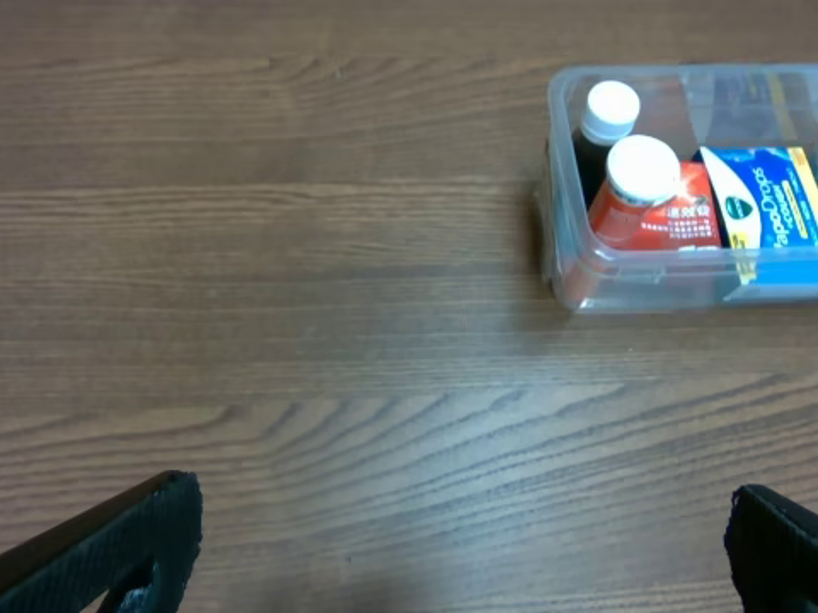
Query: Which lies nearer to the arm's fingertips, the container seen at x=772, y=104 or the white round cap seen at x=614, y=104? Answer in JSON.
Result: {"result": "white round cap"}
